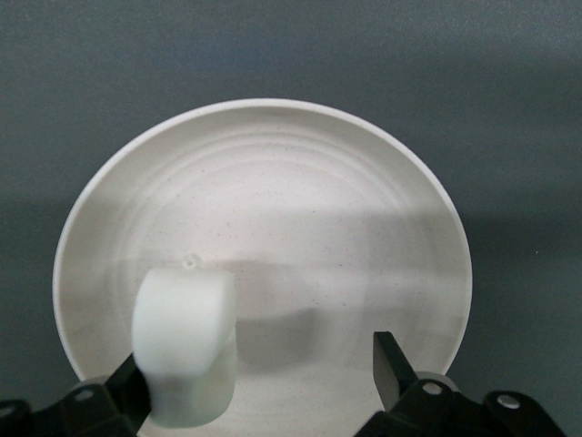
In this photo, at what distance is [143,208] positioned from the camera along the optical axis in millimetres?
169

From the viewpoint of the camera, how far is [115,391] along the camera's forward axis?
11.4 cm

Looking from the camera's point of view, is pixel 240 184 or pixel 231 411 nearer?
pixel 240 184

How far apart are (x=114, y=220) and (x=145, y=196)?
18 millimetres

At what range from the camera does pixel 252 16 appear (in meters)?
0.156

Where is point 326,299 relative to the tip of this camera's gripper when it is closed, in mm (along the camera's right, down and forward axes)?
(28, -20, 31)

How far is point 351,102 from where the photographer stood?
6.66 inches

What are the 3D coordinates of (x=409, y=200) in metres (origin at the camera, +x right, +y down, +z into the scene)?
(0.055, -0.010, 0.168)

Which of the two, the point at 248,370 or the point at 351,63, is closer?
the point at 351,63

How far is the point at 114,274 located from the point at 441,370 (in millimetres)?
173

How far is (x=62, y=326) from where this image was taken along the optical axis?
16.3 cm

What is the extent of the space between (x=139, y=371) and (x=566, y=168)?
0.731 ft

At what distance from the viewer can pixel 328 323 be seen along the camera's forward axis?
199 millimetres

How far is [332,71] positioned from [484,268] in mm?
136

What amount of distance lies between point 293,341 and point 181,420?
7.9 centimetres

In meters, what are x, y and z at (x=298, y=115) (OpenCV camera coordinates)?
(0.002, -0.045, 0.147)

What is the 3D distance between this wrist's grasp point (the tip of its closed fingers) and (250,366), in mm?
47

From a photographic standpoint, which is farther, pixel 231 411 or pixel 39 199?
pixel 231 411

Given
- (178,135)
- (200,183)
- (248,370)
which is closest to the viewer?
(178,135)

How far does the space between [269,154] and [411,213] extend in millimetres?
75

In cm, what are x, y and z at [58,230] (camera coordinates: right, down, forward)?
(-12.1, 0.4, 17.9)

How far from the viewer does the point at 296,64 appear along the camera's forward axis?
0.535ft

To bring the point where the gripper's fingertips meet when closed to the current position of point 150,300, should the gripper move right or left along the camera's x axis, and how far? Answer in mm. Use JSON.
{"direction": "left", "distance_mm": 42}

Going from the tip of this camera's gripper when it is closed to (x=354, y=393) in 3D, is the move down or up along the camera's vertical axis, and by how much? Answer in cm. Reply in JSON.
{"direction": "down", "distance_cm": 3.7}

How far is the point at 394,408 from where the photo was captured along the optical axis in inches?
3.66

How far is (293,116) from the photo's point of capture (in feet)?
0.491

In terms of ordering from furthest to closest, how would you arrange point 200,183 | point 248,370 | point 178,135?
point 248,370, point 200,183, point 178,135
